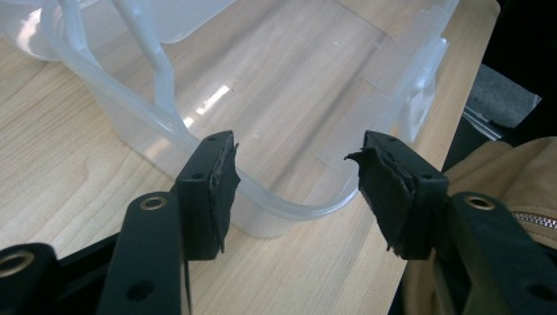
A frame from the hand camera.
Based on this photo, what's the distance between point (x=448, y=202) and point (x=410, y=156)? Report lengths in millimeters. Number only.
20

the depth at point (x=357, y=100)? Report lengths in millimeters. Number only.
303

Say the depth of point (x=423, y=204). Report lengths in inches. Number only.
3.0

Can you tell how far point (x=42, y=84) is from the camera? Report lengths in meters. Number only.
0.235

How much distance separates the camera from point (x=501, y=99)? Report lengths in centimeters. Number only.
134.0

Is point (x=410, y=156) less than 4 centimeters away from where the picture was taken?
Nope

